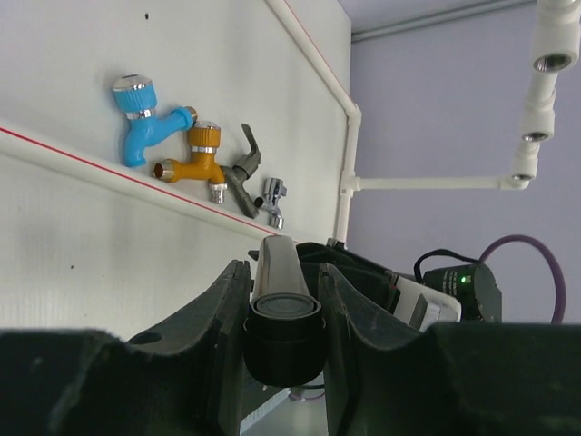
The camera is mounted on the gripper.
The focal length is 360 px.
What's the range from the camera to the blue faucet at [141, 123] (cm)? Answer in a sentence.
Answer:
Relative to the camera, the blue faucet at [141, 123] sits at a depth of 36.0 cm.
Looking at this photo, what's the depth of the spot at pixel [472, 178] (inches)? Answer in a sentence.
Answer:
The spot at pixel [472, 178] sits 28.5 in from the camera.
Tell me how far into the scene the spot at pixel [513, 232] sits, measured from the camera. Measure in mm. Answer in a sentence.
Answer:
The distance from the camera to the spot at pixel [513, 232] is 787 mm.
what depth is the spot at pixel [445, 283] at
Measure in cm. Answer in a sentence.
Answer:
Along the camera's viewing axis, the spot at pixel [445, 283] is 33.3 cm out.
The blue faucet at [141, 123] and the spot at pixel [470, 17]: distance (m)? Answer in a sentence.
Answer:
Going straight from the blue faucet at [141, 123] to the spot at pixel [470, 17] covers 0.861 m.
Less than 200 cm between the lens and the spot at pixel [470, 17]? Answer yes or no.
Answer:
Yes
